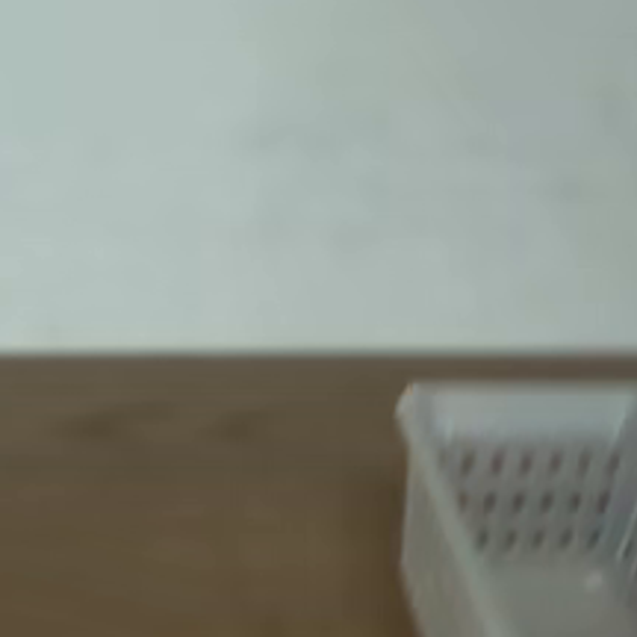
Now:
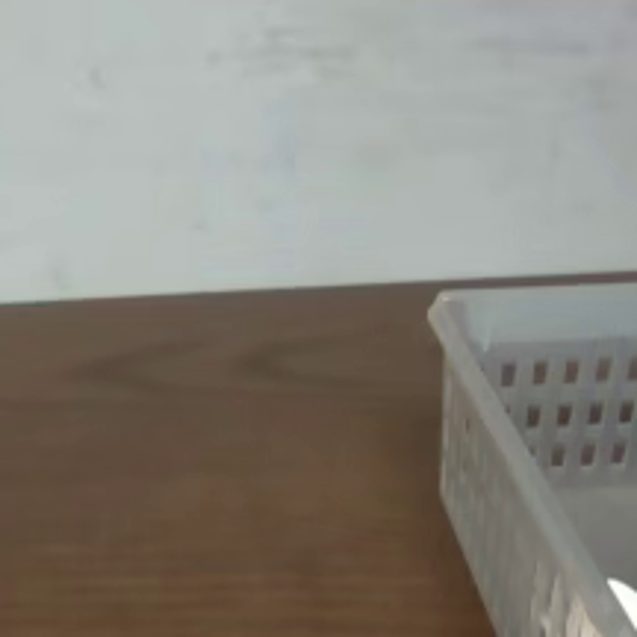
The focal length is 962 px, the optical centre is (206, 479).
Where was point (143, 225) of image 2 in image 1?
[134, 289]
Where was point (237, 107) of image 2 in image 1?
[229, 186]
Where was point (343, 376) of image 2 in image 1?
[317, 445]
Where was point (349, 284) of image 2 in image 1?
[327, 353]
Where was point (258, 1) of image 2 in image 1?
[254, 91]
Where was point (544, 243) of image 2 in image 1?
[511, 325]
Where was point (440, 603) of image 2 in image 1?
out of view
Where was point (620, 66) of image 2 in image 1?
[587, 168]
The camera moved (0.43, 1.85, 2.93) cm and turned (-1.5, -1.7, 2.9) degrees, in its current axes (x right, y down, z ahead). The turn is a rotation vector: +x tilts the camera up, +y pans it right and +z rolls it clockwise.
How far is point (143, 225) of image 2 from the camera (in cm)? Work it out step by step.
In image 1: (134, 289)
Lens distortion: small
With the camera's turn undone = (134, 289) rotated by (1.5, 1.7, -2.9) degrees = (152, 266)
Shift in y = 266 - 225 = 41 px
Pixels from centre = 266 - 479 = -213 px
Depth = (focal length * move down - pixels from centre * move ahead) / shift = (962 * 1.85 - (-213) * 2.93) / 41 = (1779.7 - (-624.09)) / 41 = 2403.79 / 41 = 58.6 cm
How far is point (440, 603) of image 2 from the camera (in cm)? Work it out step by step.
In image 1: out of view, so can't triangulate
Depth ~ 36.4 cm
